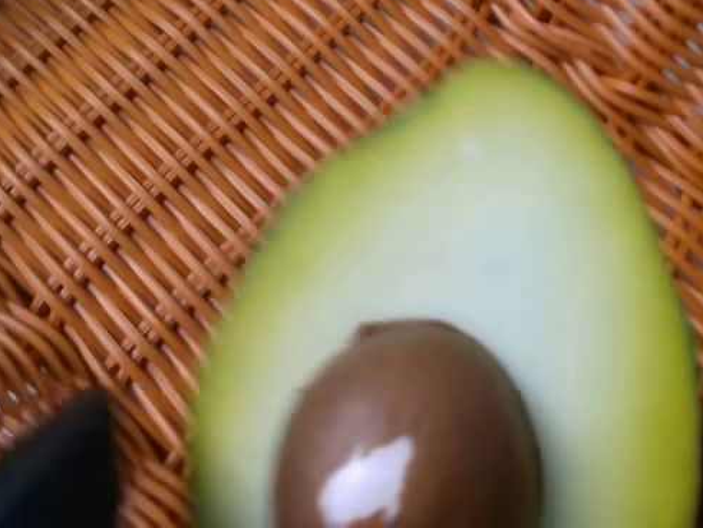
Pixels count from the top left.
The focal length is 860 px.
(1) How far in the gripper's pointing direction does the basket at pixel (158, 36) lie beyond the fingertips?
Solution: Along the gripper's pointing direction, the basket lies ahead of the fingertips by 5.2 in.
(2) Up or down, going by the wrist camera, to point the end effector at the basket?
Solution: For the jaws to point directly at the basket, the camera frame direction is up.
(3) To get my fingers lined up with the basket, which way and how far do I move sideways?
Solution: To line the gripper up with the basket, it needs to move 2.5 in to the left.
